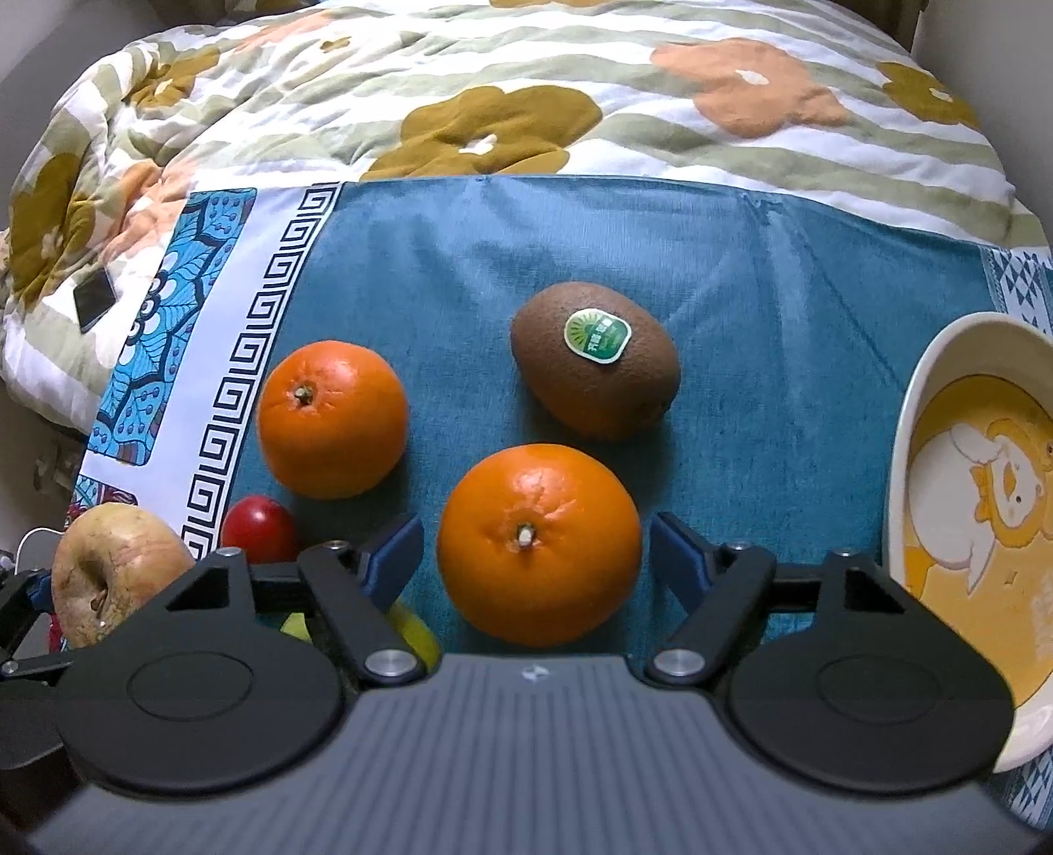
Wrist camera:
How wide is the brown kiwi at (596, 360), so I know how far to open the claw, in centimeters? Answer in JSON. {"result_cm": 6.1}
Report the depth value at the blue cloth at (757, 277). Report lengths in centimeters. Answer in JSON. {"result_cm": 20.2}
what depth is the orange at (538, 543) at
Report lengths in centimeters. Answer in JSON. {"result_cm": 11.4}
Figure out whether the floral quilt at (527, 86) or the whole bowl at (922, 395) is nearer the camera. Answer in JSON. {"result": "whole bowl"}
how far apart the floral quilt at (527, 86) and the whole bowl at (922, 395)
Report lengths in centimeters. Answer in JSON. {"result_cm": 60.5}
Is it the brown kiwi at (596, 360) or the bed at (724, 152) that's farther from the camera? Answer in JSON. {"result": "bed"}
